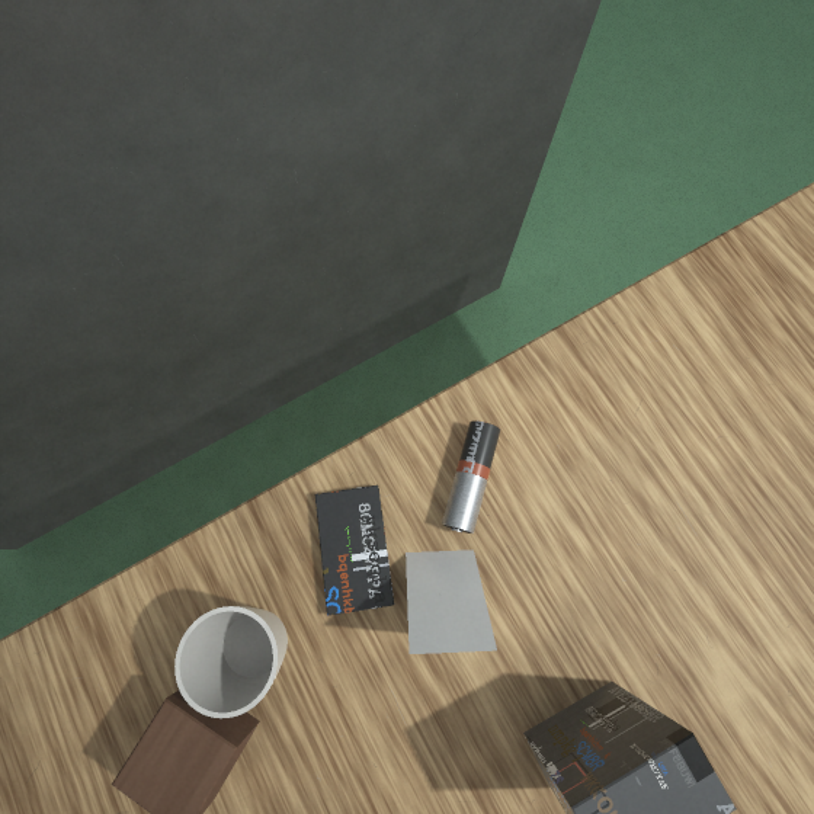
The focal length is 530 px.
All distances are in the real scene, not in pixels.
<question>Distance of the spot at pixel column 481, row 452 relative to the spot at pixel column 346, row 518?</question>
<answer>96 mm.</answer>
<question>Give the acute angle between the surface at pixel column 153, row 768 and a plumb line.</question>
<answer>90°.</answer>
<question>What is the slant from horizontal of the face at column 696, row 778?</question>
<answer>0°.</answer>
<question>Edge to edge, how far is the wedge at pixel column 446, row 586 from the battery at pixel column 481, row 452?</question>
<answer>11 mm.</answer>
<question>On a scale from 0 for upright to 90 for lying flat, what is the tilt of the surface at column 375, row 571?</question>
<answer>90°.</answer>
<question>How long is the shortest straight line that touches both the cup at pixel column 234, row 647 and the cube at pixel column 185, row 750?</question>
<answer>9 mm.</answer>
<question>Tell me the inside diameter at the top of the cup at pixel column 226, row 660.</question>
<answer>48 mm.</answer>
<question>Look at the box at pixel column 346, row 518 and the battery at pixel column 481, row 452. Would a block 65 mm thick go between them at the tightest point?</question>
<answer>No.</answer>
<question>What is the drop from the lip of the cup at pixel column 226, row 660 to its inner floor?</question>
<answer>49 mm.</answer>
